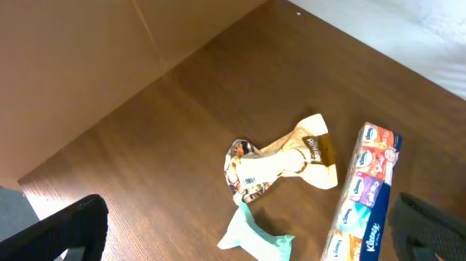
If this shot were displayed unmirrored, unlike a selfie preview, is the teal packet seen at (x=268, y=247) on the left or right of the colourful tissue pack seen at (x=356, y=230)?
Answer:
left
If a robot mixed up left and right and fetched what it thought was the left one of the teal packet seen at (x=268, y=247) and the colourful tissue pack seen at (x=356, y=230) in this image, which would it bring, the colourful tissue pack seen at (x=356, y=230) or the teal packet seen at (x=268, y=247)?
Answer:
the colourful tissue pack
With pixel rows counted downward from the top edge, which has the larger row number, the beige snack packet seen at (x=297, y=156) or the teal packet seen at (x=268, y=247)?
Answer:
the teal packet
